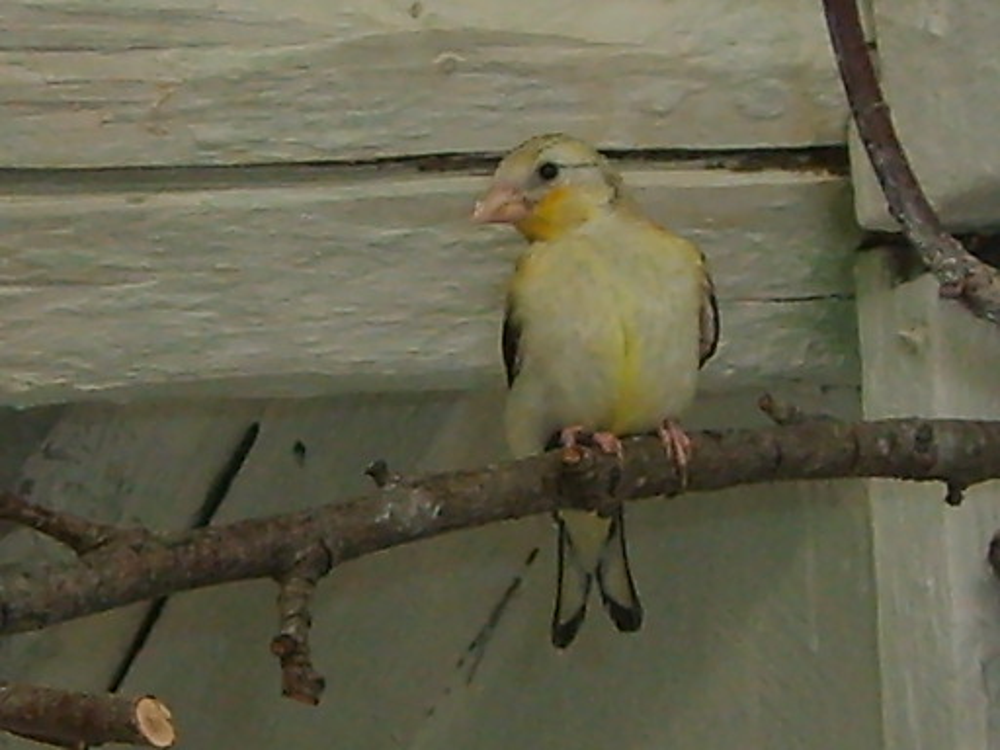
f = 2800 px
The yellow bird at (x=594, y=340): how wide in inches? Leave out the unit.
2.0

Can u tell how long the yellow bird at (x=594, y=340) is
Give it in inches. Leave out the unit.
4.6

